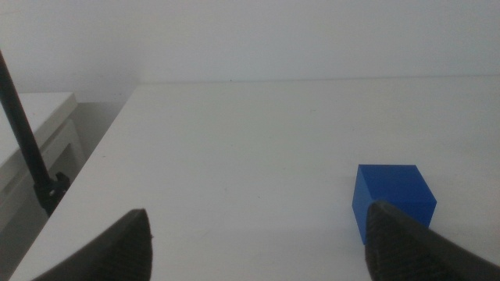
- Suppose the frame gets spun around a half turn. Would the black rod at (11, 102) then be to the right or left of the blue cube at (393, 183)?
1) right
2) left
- 1
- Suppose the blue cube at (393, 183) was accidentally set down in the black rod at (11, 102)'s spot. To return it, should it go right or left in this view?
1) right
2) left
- 1
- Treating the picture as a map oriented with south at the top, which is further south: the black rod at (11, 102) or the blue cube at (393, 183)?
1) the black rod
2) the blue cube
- 1
